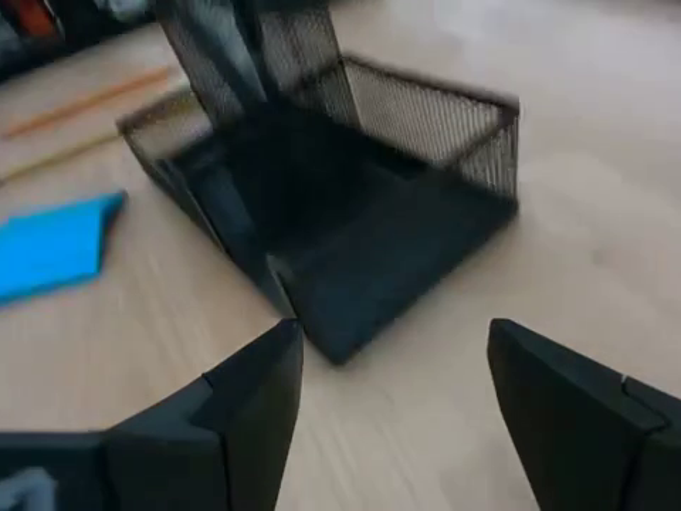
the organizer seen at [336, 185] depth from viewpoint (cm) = 24.0
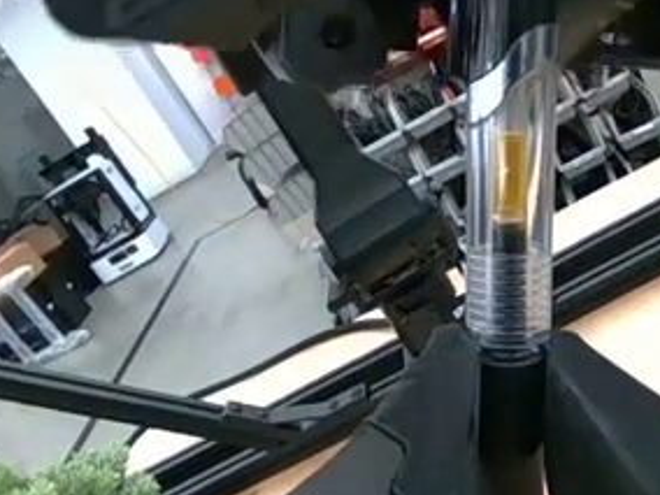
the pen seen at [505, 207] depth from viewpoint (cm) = 9.3
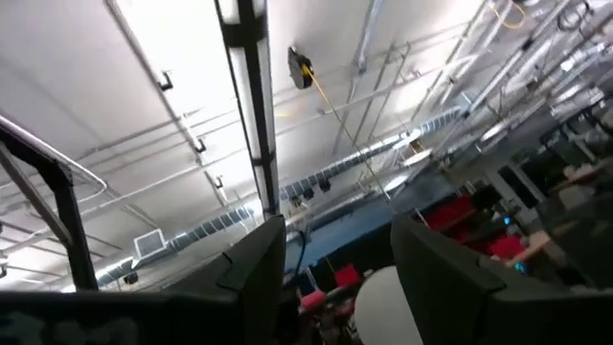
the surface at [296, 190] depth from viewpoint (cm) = 459.8
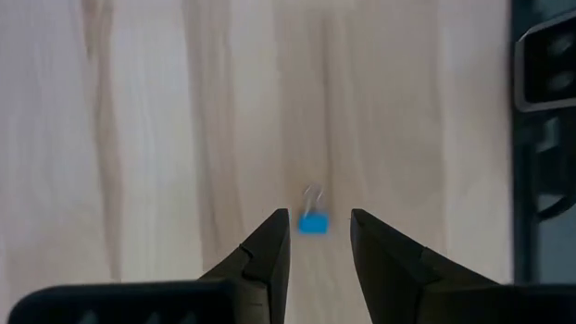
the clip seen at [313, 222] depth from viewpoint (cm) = 15.8
